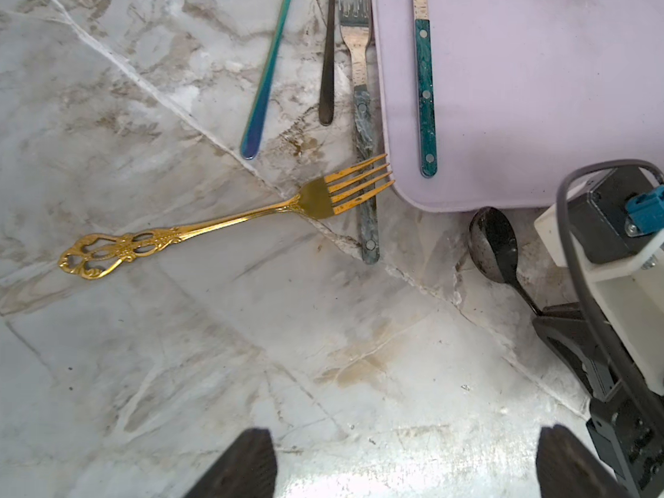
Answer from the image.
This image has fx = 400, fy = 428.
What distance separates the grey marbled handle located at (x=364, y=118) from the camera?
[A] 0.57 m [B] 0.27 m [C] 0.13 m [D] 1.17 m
[B]
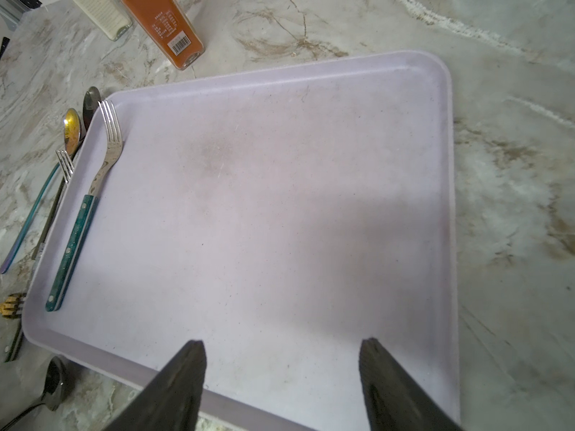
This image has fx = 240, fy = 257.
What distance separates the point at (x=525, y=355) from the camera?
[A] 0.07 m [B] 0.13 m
[B]
